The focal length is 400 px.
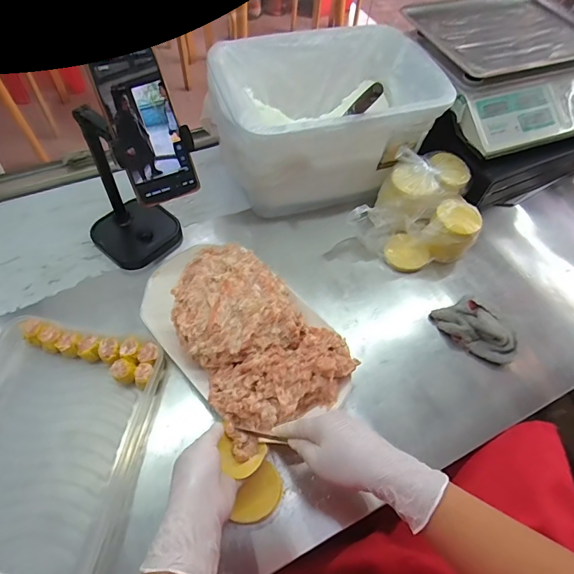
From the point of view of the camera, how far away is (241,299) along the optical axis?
1.755 feet

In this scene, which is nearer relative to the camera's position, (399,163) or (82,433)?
(82,433)

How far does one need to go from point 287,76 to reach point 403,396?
589 mm

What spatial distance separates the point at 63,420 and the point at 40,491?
8.3cm

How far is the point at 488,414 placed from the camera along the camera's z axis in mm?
591

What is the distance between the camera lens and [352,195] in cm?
74.1

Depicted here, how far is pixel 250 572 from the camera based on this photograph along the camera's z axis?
0.446 m

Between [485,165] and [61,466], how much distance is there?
2.532ft

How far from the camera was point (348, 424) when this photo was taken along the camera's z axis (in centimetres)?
40.5

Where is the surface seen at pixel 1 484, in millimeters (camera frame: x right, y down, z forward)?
(-337, 234, 469)

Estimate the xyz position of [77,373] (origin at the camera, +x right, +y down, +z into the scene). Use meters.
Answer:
(-0.282, 0.117, 0.535)

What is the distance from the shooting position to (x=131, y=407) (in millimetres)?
528

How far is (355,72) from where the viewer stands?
2.507 ft

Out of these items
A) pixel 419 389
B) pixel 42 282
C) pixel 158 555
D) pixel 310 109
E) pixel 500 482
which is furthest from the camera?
pixel 310 109

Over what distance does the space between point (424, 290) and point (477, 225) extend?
5.24 inches

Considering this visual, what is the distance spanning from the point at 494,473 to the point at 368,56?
71.3 centimetres

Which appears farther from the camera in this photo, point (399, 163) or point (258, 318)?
point (399, 163)

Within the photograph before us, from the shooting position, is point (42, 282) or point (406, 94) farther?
point (406, 94)

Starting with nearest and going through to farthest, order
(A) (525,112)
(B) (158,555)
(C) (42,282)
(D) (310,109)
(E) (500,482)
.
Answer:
(B) (158,555) → (E) (500,482) → (C) (42,282) → (A) (525,112) → (D) (310,109)

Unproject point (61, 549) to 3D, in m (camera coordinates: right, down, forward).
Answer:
(-0.249, 0.289, 0.439)

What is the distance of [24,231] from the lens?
669 millimetres

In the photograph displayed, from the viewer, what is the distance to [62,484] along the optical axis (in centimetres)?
47.6

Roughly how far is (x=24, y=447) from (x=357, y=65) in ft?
2.667
